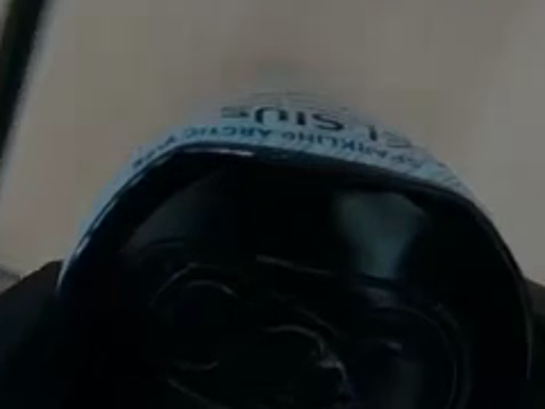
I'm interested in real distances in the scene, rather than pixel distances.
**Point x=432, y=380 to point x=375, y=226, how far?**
19 millimeters

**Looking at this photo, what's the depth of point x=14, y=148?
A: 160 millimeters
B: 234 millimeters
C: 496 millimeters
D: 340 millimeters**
B

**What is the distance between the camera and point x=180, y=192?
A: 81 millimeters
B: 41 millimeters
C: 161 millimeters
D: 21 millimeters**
A

